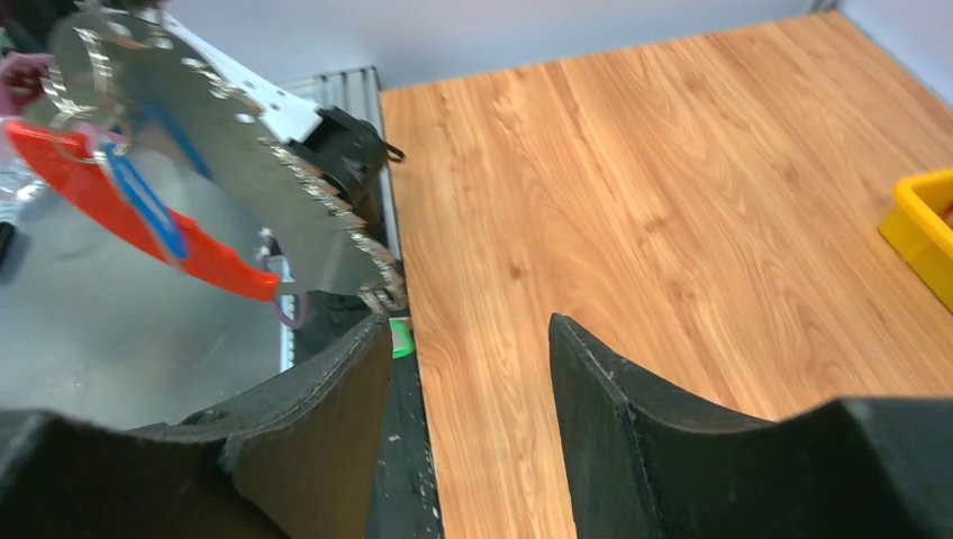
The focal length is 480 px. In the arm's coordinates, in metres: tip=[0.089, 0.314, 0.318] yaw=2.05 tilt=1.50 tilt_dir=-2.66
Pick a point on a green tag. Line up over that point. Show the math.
Green tag: at (405, 350)
Going straight down, the gripper lands at: (482, 501)
Error right in the picture ≈ -0.073 m
Error up in the picture ≈ 0.131 m
Picture right, in the arm's axes = (cos(yaw), sin(yaw)) = (cos(2.05), sin(2.05)) = (-0.461, 0.887)
Picture up, in the arm's axes = (-sin(yaw), cos(yaw)) = (-0.887, -0.461)
Move = error right · picture right + error up · picture up = -0.073 · (-0.461, 0.887) + 0.131 · (-0.887, -0.461) = (-0.083, -0.125) m
New position = tip + move = (0.089, 0.314) + (-0.083, -0.125) = (0.006, 0.189) m
Distance to move = √((-0.083)² + (-0.125)²) = 0.150 m
Lined up before moving (within 0.02 m)? 0.150 ≥ 0.02, so no
